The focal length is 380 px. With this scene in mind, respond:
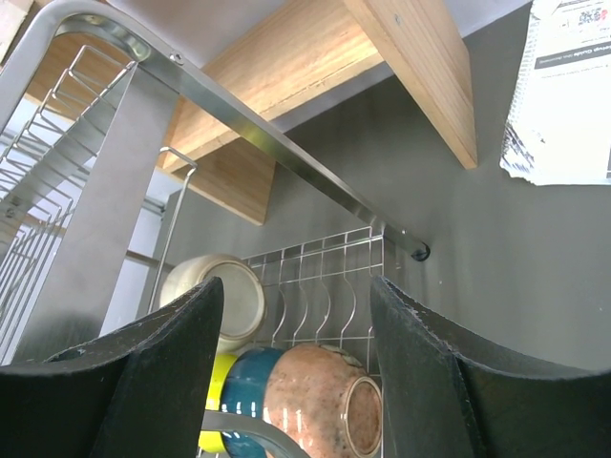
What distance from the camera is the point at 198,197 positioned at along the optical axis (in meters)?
0.93

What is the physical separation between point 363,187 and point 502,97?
0.22 m

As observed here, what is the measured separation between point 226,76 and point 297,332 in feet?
1.22

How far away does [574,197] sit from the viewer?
0.37 meters

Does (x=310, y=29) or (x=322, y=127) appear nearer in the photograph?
(x=310, y=29)

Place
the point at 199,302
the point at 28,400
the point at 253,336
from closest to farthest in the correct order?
the point at 28,400 < the point at 199,302 < the point at 253,336

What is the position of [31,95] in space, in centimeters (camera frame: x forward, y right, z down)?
(44.2, -32.8, -16.3)

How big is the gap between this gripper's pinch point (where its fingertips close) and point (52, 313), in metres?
0.11

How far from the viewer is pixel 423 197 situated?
49.2 centimetres

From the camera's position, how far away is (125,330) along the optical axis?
0.295 feet

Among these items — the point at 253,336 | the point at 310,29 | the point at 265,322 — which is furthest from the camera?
the point at 265,322

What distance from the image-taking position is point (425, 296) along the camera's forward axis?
438 mm

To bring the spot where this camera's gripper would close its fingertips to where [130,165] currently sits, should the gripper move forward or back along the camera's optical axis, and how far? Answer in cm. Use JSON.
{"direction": "forward", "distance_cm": 5.4}

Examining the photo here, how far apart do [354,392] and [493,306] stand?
0.18 metres

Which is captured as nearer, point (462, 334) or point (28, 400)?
point (28, 400)

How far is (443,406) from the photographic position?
0.07m

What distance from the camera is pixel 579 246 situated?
353 millimetres

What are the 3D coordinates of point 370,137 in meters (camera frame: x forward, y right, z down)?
(0.602, 0.106, -0.152)

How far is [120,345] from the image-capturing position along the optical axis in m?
0.08

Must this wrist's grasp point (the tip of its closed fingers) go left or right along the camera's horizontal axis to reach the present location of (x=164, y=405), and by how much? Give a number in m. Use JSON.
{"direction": "left", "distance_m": 0.028}

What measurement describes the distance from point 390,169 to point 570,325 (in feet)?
0.99

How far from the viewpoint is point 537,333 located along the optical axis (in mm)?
349

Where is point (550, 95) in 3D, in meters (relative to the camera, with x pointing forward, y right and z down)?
(0.410, 0.272, -0.151)

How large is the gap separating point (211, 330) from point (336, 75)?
30.0cm

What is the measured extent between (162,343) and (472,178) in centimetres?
45.0

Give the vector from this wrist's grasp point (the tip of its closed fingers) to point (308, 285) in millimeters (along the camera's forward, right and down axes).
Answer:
(413, 9, 60)

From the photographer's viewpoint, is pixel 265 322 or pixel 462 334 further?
pixel 265 322
